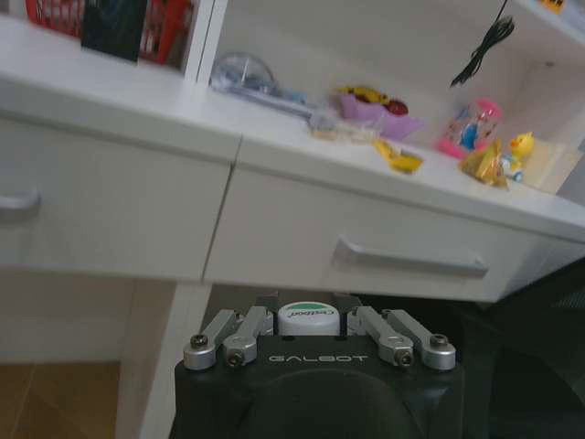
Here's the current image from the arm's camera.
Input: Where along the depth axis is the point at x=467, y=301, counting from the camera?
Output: 536 mm
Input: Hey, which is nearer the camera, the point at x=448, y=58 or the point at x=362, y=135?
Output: the point at x=362, y=135
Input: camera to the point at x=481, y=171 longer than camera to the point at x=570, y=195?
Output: nope
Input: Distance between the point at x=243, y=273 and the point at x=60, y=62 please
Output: 261 mm
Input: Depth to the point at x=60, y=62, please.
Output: 327 mm
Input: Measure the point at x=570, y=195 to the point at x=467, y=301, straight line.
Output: 923 mm
